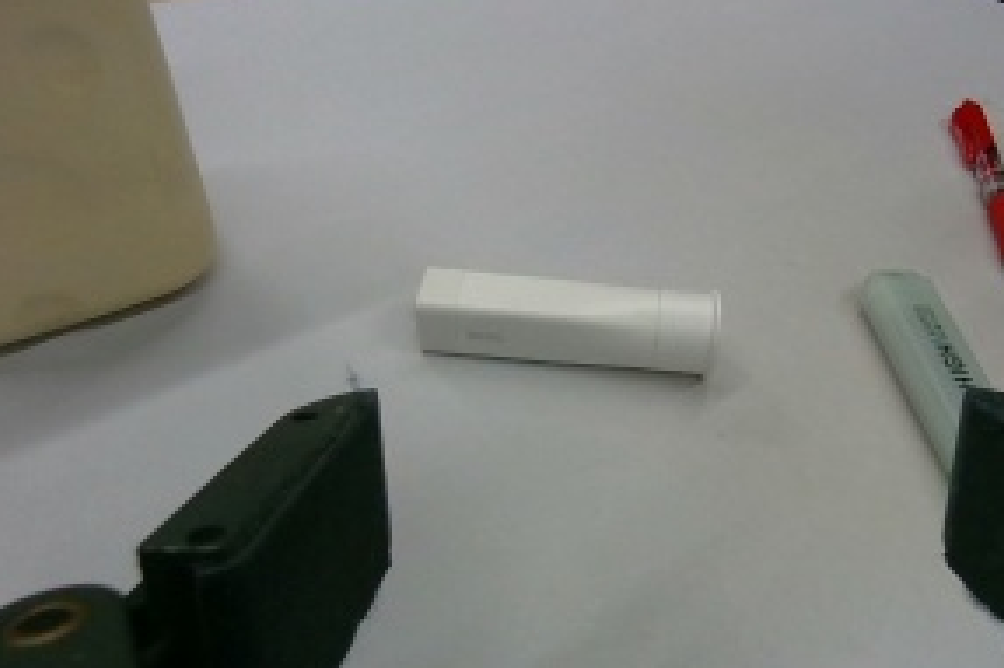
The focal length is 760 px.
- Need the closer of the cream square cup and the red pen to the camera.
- The cream square cup.
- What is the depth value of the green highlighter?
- 236 millimeters.
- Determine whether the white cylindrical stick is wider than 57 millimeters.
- Nope.
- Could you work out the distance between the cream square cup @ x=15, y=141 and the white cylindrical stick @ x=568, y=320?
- 141 millimeters.
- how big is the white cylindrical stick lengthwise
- 87 millimeters.
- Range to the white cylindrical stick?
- 220 millimeters.
